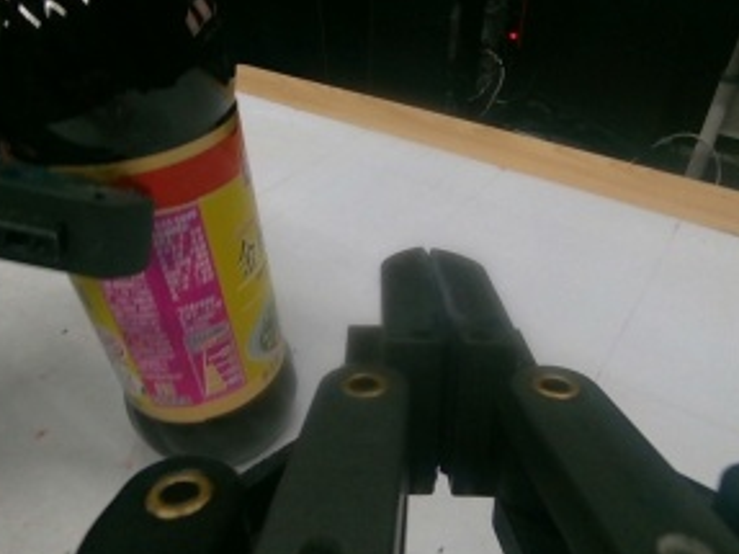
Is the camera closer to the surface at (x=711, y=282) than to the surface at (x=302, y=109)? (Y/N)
Y.
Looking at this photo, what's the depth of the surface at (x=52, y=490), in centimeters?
21.3cm.
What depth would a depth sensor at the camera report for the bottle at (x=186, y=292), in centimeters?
16.2cm.
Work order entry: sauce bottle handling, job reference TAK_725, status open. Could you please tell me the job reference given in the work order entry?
The job reference is TAK_725.
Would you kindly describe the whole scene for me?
A black gripper with brass-coloured rings at its joints reaches over a white surface edged with a light wooden strip. On the left stands a dark bottle with a yellow, pink and red label, partly covered by another black part. The background beyond the edge is dark, with some thin wires visible.
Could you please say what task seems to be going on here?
Possibly handling a bottle with a robot gripper.
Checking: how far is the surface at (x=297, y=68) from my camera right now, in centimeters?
147.0cm.
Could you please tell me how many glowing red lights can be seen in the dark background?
Just one.
